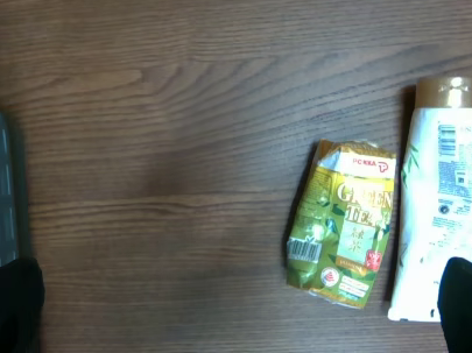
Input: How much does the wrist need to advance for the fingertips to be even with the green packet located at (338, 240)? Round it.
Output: About 17 cm, forward only.
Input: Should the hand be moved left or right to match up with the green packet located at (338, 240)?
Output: Right, as far as I can tell.
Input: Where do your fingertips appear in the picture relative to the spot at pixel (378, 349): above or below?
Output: The fingertips appear above the spot at pixel (378, 349) in the picture.
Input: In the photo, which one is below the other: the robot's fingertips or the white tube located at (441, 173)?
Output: The robot's fingertips appear below the white tube located at (441, 173) in the photo.
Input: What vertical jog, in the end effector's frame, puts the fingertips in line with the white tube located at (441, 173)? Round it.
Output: The up/down offset of the white tube located at (441, 173) from the tool axis, in the gripper's frame, is 8 cm down.
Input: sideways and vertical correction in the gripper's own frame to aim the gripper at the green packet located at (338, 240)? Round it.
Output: The gripper should go 9 cm right and 14 cm down.
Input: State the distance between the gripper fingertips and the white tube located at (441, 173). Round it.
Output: 27 cm in a straight line.
